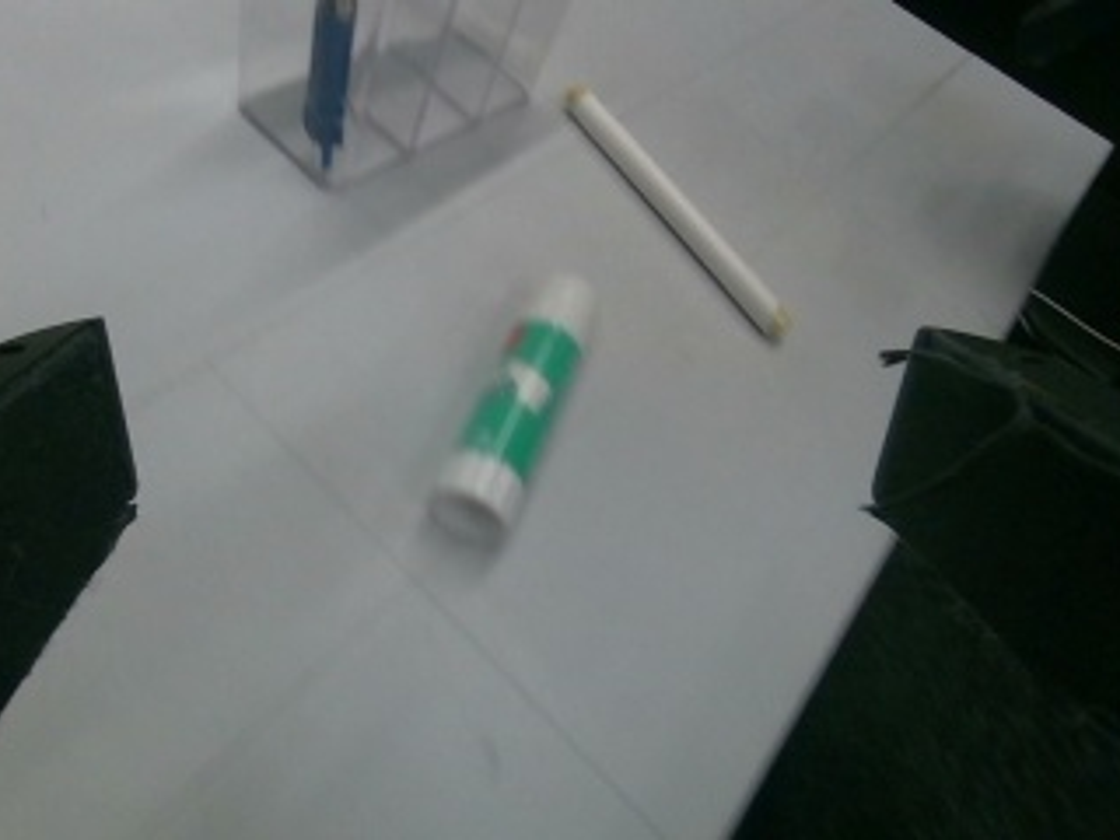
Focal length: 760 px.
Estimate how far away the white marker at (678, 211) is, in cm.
34.2
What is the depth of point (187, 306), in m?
0.242
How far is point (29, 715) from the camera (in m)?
0.173
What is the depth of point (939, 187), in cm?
41.4
